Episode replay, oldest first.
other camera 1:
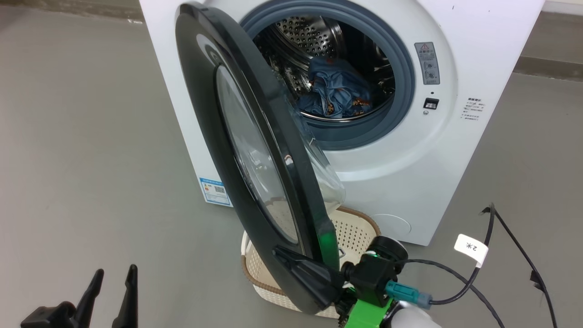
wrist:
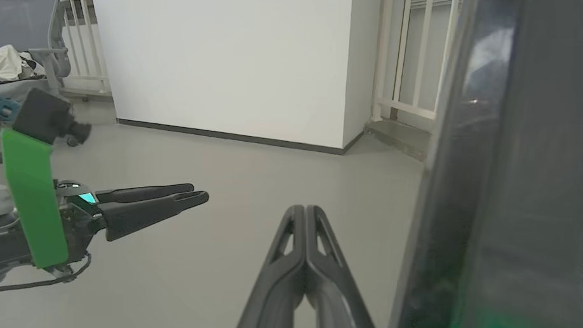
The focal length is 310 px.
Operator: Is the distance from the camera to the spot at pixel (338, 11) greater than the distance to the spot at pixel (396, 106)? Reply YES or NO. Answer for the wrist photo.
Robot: NO
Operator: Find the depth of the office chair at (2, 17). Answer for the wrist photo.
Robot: 164 cm
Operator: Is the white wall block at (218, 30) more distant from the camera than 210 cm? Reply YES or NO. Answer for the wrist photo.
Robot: NO
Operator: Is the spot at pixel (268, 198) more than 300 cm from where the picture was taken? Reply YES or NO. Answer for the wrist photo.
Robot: NO
